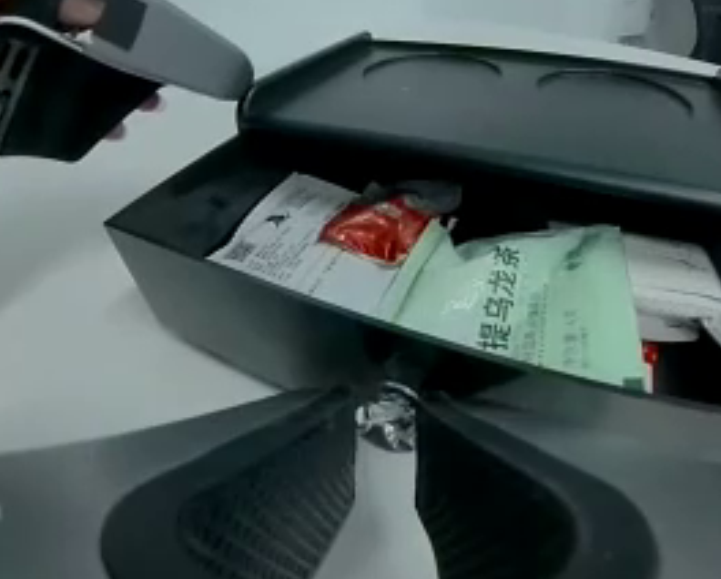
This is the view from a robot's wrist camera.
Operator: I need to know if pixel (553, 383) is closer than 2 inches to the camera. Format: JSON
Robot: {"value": false}
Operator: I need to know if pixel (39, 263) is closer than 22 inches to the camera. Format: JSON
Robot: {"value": true}
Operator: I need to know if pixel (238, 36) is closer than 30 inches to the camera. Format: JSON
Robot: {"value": true}
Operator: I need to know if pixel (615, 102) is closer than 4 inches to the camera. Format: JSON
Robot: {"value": false}
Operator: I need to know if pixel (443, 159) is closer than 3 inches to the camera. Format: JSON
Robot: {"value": false}
